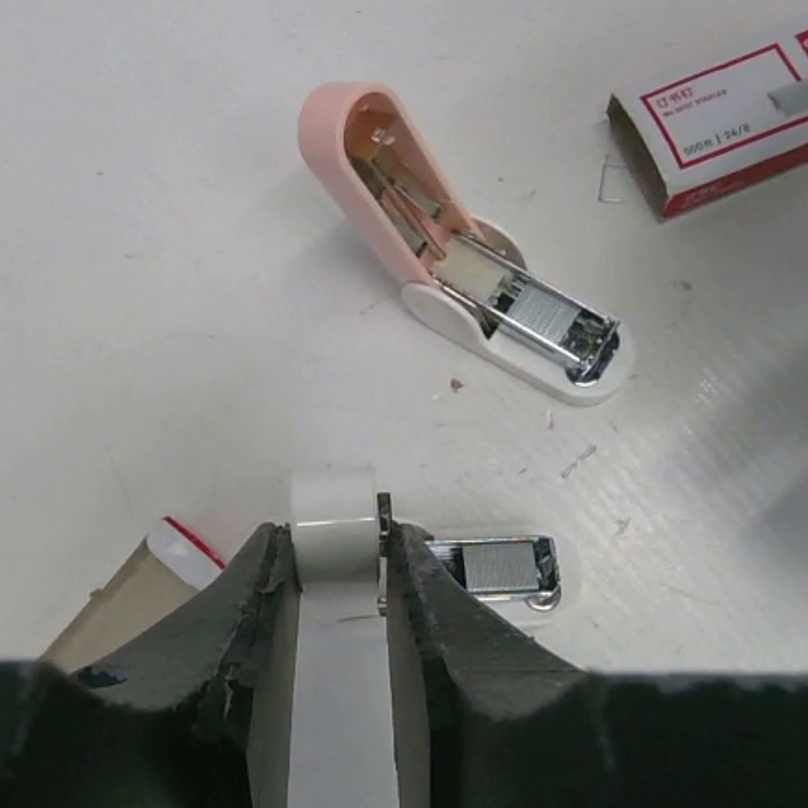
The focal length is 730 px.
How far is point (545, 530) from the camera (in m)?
0.202
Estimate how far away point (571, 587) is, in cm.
19.8
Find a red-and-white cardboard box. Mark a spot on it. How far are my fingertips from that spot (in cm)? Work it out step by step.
Where the fingertips would meet: at (343, 541), depth ~ 14.9 cm
Red-and-white cardboard box: at (801, 91), depth ~ 20.4 cm
Ahead = object depth - fingertip depth = 20.4 - 14.9 = 5.5 cm
Right of the fingertips ~ 13.0 cm
Down from the fingertips ~ -12.1 cm
Straight-line distance = sqrt(ahead**2 + right**2 + down**2) = sqrt(5.5**2 + 13.0**2 + (-12.1)**2) = 18.6 cm
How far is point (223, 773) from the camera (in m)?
0.062
